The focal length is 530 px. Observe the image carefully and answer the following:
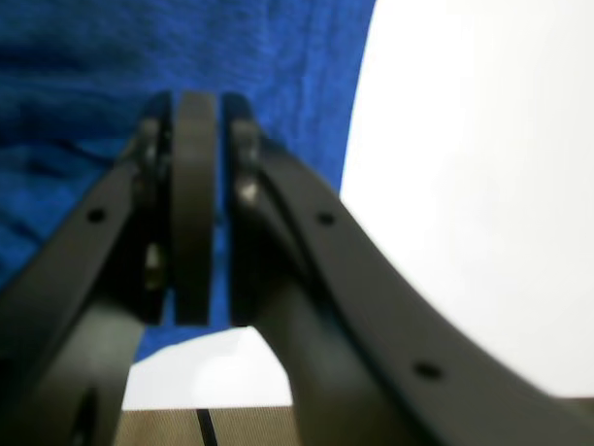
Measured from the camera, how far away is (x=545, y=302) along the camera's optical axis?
0.865 ft

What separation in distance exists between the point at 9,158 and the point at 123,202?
77 millimetres

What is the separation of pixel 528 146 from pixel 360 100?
0.252ft

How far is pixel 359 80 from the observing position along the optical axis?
0.18 meters

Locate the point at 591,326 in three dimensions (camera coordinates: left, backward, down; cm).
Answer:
(-13.6, -28.2, 4.8)

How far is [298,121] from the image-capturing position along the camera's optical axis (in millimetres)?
174

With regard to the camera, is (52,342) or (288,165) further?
(288,165)

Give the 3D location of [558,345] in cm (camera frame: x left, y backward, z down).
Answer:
(-12.0, -27.9, 5.6)

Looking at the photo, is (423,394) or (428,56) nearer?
(423,394)

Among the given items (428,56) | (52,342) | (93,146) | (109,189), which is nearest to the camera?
(52,342)

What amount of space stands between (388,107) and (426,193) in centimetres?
4.0

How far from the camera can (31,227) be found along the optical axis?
14.3cm

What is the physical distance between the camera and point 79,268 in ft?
0.23

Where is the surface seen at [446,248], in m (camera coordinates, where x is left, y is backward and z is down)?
(-0.059, -0.229, 0.009)

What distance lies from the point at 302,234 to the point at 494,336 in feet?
0.67

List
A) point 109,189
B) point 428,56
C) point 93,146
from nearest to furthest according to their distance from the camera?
point 109,189 < point 93,146 < point 428,56

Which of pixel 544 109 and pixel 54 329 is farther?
pixel 544 109

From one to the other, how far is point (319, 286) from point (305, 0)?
117 millimetres

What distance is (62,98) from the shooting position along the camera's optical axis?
0.14m

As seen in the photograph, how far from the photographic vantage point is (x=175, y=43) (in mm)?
141

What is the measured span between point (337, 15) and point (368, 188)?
0.07 meters

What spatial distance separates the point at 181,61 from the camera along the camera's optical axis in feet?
0.47

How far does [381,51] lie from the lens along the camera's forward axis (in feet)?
0.60
